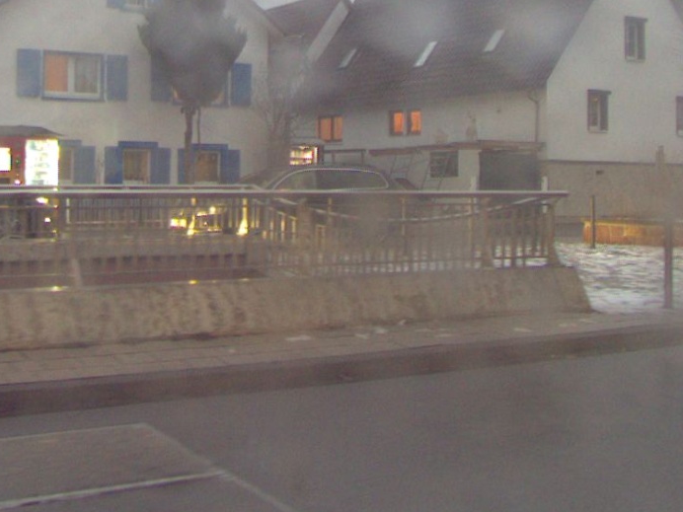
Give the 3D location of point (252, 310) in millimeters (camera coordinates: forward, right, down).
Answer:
(7451, -686, 392)

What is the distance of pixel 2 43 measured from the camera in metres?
22.6

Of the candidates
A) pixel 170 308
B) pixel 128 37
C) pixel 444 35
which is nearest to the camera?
pixel 170 308

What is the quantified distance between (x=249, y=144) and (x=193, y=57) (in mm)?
4248

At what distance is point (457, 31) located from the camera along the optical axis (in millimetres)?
37100

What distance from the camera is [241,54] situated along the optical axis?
2654 cm

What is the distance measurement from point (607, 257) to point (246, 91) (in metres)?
13.3

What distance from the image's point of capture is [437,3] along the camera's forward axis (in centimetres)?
3954

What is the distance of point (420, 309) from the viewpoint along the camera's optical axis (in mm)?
8456

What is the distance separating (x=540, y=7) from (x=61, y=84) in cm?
1779

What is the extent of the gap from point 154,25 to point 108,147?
340 cm

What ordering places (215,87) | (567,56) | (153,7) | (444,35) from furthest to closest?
(444,35), (567,56), (215,87), (153,7)

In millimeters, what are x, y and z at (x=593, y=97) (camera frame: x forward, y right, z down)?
(34255, 8113, -5125)

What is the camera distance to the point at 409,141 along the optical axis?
32.9 meters

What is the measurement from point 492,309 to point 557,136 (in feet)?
82.6

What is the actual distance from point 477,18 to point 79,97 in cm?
1759

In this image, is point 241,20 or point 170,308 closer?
point 170,308

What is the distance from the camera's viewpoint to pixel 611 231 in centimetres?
1996

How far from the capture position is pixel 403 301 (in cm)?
838

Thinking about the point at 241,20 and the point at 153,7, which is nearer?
the point at 153,7

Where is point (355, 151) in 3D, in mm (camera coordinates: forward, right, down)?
(39839, 491, -4063)

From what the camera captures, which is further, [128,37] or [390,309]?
[128,37]

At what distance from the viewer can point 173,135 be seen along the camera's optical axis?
2551 centimetres
